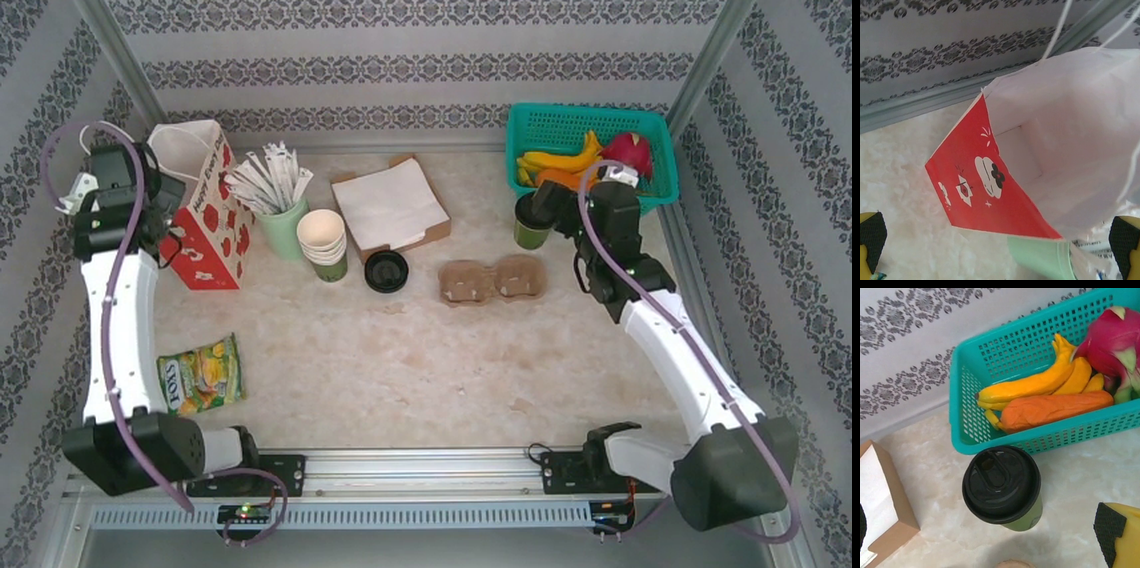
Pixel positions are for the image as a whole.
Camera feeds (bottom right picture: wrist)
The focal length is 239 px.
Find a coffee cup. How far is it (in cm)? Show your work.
Position in the image: (1001, 484)
Edge pixels: (1002, 445), (1002, 525)
Size in the image = 525 − 445 = 80 px
Actual size ≈ 8.3 cm
Depth = focal length × actual size / size in the image = 239 × 8.3 / 80 = 24.8 cm
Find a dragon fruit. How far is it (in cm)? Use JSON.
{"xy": [1121, 341], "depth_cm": 33.4}
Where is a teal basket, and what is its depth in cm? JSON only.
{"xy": [967, 399], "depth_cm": 40.5}
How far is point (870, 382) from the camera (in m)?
0.50
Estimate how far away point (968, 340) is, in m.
0.46
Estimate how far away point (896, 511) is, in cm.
36.2
